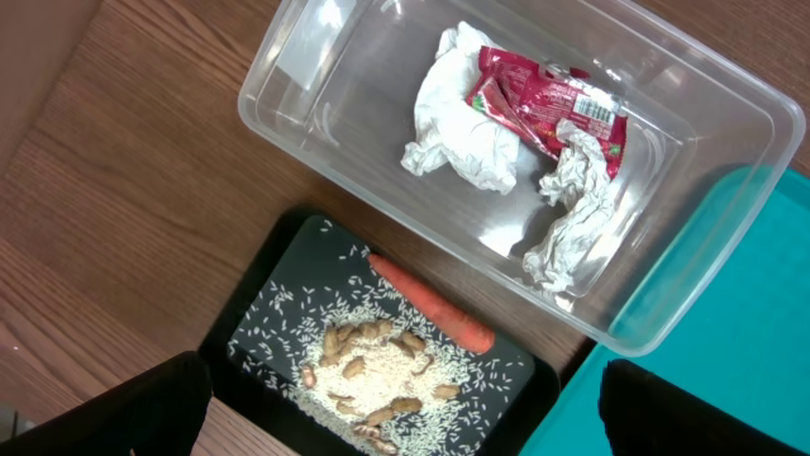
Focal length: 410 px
Quick sanity check: is the red wrapper closer than 60 centimeters to the end effector tips?
=> Yes.
Measure the gap from the fingertips to the carrot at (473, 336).
=> 26.2 centimeters.
Please report the left/right offset of the black tray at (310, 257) from the gripper.
=> Left: 8.7 centimeters.
Along the direction of approach, how far does the black tray lie ahead of the tips?
=> 25.3 centimeters.
